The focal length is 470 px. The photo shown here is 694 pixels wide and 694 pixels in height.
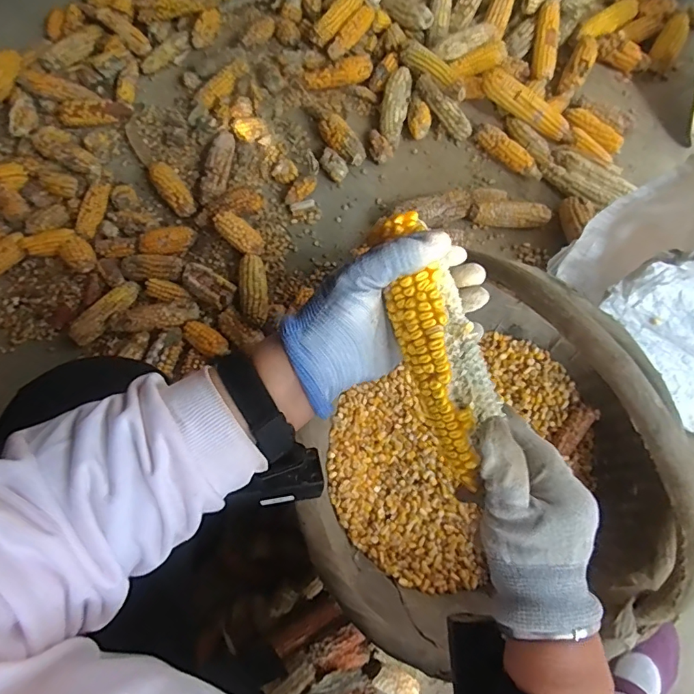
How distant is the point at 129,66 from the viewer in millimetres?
976

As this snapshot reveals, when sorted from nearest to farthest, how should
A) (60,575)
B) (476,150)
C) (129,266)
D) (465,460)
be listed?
(60,575) → (465,460) → (129,266) → (476,150)

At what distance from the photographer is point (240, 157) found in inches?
35.71

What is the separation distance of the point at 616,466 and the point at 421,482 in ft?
0.825

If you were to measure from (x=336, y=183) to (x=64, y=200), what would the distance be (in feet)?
1.689

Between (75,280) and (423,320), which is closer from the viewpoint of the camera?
(423,320)

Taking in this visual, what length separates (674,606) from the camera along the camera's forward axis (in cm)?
37.8

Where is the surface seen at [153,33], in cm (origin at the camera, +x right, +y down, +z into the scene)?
(-41.3, -67.1, 100.5)

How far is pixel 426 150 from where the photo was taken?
891 mm

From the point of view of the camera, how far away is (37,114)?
3.260 feet

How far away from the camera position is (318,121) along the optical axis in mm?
900

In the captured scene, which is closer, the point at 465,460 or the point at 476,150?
the point at 465,460

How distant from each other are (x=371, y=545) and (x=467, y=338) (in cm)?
38.7

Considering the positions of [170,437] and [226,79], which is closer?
[170,437]

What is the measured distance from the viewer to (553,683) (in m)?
0.253

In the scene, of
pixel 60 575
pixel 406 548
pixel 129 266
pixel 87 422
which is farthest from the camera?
pixel 129 266

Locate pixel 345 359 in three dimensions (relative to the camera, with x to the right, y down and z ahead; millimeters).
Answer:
(-1, 8, 305)

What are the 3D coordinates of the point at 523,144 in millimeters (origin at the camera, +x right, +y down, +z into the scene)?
(324, -371, 859)

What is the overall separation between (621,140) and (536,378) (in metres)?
0.503

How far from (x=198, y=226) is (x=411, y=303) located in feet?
2.107

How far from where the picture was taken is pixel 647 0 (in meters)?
0.953

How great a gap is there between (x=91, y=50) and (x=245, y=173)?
0.499 metres

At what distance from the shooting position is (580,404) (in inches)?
25.28
